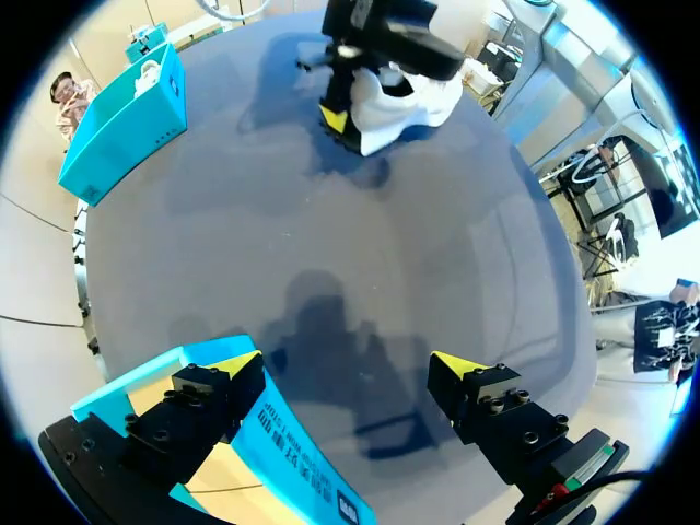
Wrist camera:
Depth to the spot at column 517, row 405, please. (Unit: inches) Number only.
2.1

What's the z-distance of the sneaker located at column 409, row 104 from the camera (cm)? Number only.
21.4

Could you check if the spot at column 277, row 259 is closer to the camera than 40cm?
yes

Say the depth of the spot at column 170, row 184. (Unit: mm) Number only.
291

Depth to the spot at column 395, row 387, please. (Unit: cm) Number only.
26.5

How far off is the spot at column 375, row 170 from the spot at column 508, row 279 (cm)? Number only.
27.4

